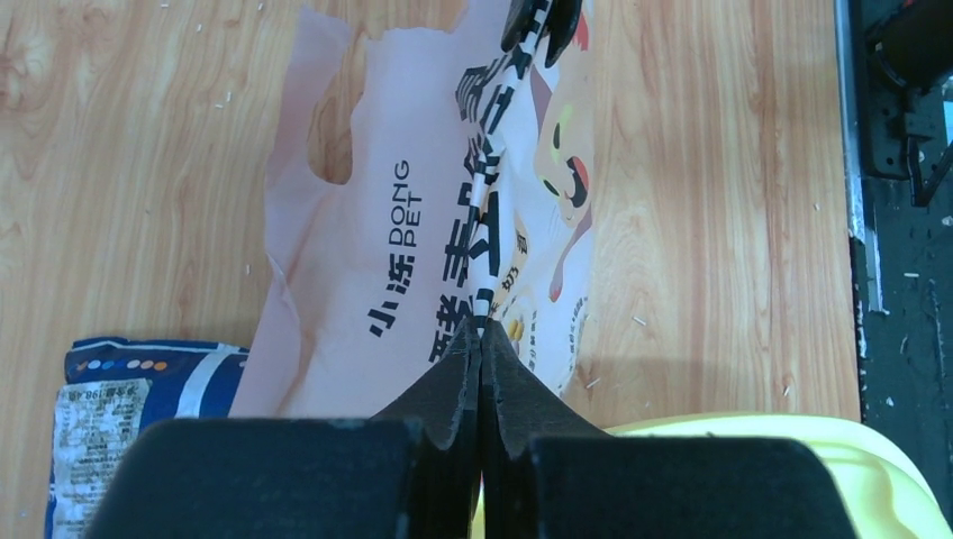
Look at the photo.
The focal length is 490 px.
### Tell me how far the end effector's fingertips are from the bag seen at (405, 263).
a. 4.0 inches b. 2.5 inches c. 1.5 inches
c

